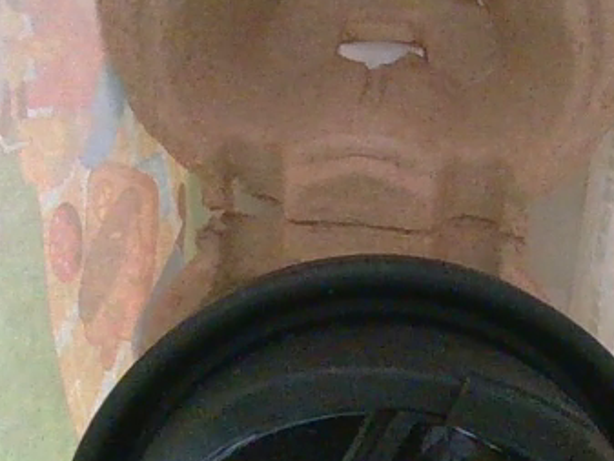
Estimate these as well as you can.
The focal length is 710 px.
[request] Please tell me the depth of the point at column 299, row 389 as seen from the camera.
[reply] 7.7 centimeters
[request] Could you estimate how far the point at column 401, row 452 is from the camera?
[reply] 7.9 centimeters
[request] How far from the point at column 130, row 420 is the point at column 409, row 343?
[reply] 4.0 centimeters
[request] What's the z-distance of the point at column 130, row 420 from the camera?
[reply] 9.7 centimeters
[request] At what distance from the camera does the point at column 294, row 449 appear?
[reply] 8.0 centimeters
